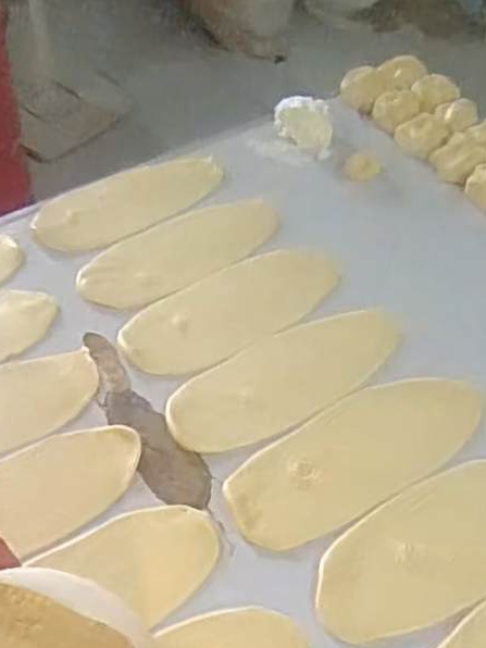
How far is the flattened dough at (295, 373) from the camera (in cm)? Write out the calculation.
Opposite edges: (174, 436), (396, 325)
Actual span ≈ 21.2 cm
Span in the image = √((396 − 174)² + (436 − 325)²) = 248 px
Focal length ≈ 730 px
Depth = focal length × actual span ÷ span in the image = 730 × 21.2 ÷ 248 = 62.4 cm
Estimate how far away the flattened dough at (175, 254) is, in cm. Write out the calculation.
Opposite edges: (82, 296), (273, 207)
Actual span ≈ 20.8 cm
Span in the image = √((273 − 82)² + (296 − 207)²) = 211 px
Depth = focal length × actual span ÷ span in the image = 730 × 20.8 ÷ 211 = 72.0 cm
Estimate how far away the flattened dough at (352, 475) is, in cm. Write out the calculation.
Opposite edges: (238, 530), (473, 387)
Actual span ≈ 21.8 cm
Span in the image = √((473 − 238)² + (530 − 387)²) = 275 px
Depth = focal length × actual span ÷ span in the image = 730 × 21.8 ÷ 275 = 57.9 cm
